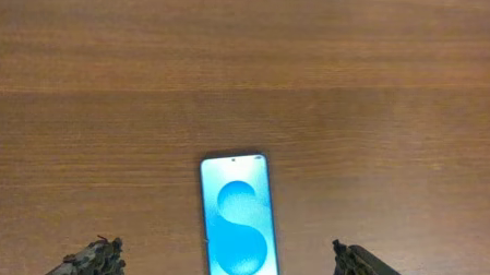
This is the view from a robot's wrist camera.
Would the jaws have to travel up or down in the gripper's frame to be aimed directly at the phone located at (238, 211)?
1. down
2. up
1.
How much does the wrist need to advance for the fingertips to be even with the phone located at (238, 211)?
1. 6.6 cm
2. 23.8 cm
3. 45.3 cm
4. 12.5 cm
2.
